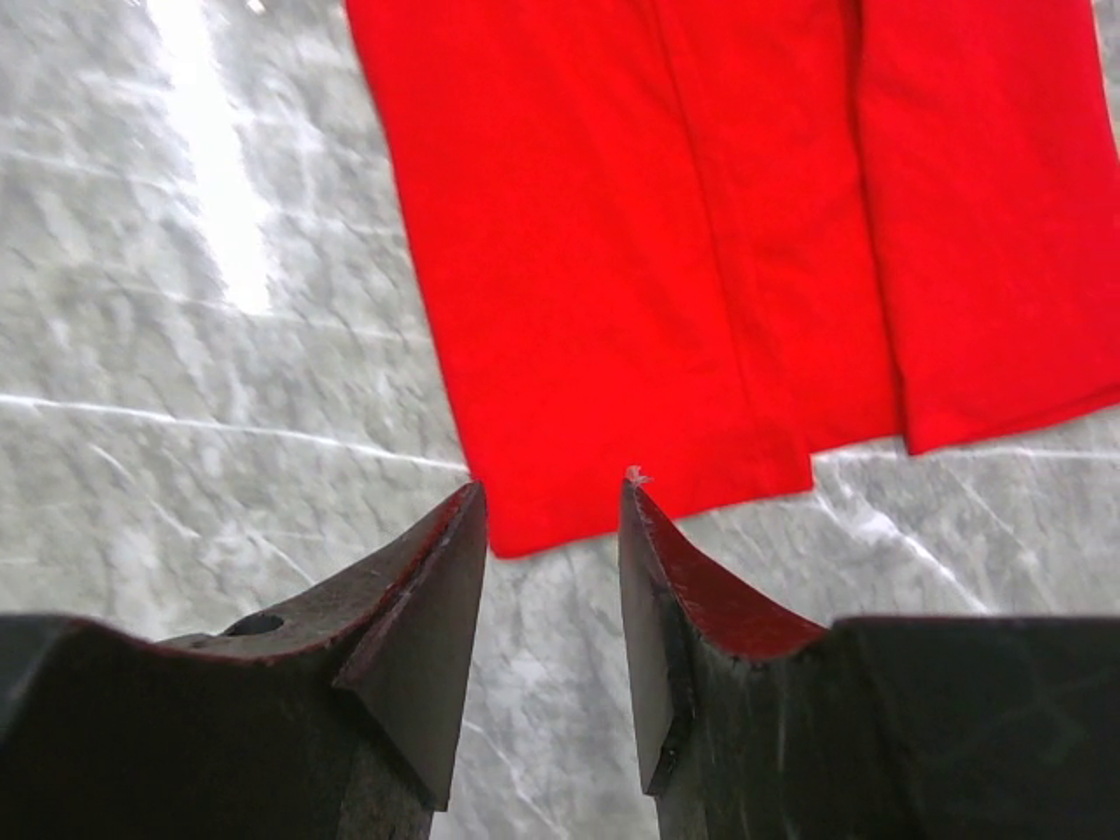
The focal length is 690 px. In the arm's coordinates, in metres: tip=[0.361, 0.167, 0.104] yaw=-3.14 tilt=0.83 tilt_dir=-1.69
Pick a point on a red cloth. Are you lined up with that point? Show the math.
Red cloth: at (725, 237)
Going straight down, the gripper lands at: (528, 454)
Gap right in the image ≈ 0.069 m
Gap up in the image ≈ 0.076 m
Image right, in the arm's axes = (cos(yaw), sin(yaw)) = (cos(-3.14), sin(-3.14)) = (-1.000, -0.002)
Image up, in the arm's axes = (-sin(yaw), cos(yaw)) = (0.002, -1.000)
Move = gap right × image right + gap up × image up = 0.069 × (-1.000, -0.002) + 0.076 × (0.002, -1.000) = (-0.069, -0.076) m
Target = tip + move = (0.361, 0.167) + (-0.069, -0.076) = (0.292, 0.091) m
Distance to move = √((-0.069)² + (-0.076)²) = 0.103 m
Lined up (within 0.02 m)? 0.103 ≥ 0.02, so no
